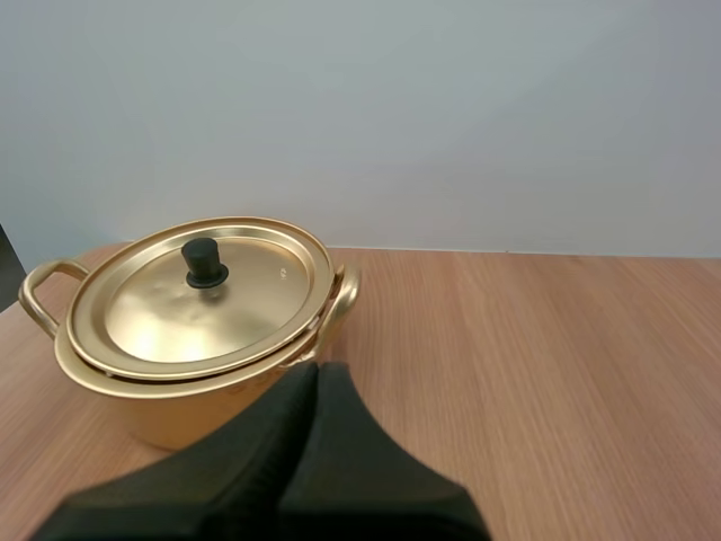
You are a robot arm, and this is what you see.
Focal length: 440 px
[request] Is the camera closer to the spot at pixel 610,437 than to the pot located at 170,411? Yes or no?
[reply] No
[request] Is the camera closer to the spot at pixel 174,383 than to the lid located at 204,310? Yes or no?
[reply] Yes
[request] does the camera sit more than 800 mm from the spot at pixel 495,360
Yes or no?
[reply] No
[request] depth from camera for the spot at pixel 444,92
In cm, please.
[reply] I'd say 40.8 cm.
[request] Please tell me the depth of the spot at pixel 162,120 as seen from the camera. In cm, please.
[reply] I'd estimate 43.2 cm.
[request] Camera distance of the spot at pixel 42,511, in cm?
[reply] Around 23.5 cm.
